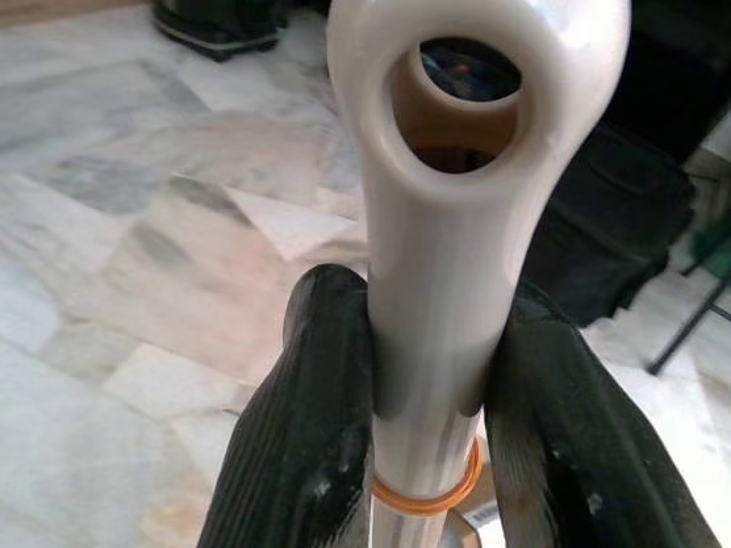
Operator: point [497, 368] or point [129, 258] nearer to camera
Robot: point [497, 368]
Operator: point [475, 277] or point [5, 188] nearer to camera
Robot: point [475, 277]
Operator: point [587, 112] or point [83, 179] nearer to camera
Robot: point [587, 112]
